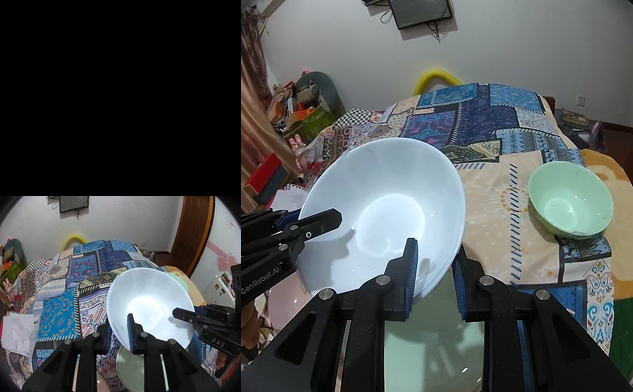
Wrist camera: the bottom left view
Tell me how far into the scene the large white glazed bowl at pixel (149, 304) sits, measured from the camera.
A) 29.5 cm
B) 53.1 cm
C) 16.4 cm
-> C
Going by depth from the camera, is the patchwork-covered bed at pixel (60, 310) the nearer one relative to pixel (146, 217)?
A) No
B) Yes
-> B
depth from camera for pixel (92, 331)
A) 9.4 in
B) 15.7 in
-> A
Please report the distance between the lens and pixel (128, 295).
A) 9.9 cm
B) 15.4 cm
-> B
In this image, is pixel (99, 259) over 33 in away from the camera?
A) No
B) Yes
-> A
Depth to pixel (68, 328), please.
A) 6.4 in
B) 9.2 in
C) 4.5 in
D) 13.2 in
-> B
